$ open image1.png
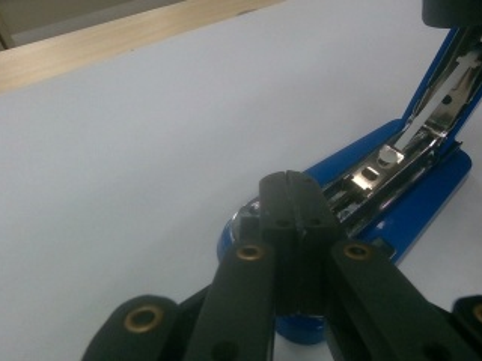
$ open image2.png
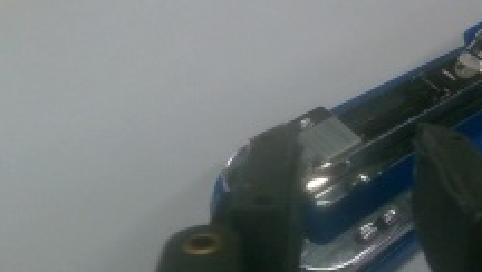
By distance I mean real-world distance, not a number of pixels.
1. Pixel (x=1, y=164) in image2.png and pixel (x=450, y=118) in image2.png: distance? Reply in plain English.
The distance is about 15.1 centimetres.
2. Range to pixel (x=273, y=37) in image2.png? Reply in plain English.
Close to 22.1 centimetres.
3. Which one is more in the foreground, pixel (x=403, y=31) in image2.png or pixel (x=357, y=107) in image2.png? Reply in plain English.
It looks like pixel (x=357, y=107) in image2.png is nearer.
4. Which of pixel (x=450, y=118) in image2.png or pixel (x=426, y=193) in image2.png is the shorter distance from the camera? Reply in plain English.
Pretty sure it's pixel (x=426, y=193) in image2.png.
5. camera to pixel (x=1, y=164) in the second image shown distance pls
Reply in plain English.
17.8 centimetres or so.
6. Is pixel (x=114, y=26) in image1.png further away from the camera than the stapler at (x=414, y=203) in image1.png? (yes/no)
Yes.
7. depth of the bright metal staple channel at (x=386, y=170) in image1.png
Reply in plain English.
Close to 12.9 centimetres.
